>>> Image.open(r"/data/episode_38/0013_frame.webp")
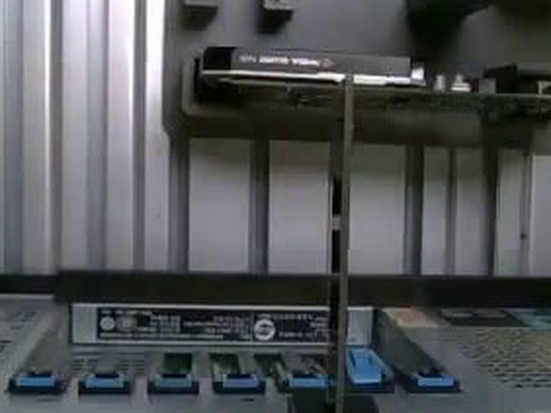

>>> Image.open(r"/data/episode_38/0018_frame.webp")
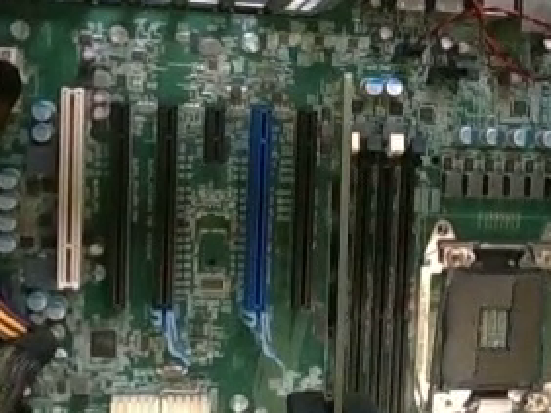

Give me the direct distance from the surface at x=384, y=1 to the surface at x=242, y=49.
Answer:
6.9 centimetres.
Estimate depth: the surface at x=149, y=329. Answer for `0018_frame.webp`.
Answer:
34.6 centimetres.
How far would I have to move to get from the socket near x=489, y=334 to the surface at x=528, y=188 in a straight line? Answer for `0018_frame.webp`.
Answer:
7.3 centimetres.
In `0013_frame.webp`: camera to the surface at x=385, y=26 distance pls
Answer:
37.4 centimetres.
